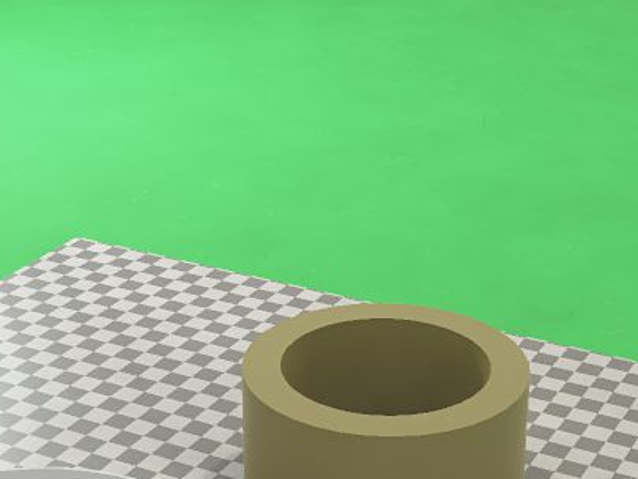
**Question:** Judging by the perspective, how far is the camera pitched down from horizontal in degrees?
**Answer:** Approximately 23 degrees

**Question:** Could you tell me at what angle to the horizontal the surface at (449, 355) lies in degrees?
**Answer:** Approximately 90 degrees

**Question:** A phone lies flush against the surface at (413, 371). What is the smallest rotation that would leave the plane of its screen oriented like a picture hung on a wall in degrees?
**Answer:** Approximately 0 degrees

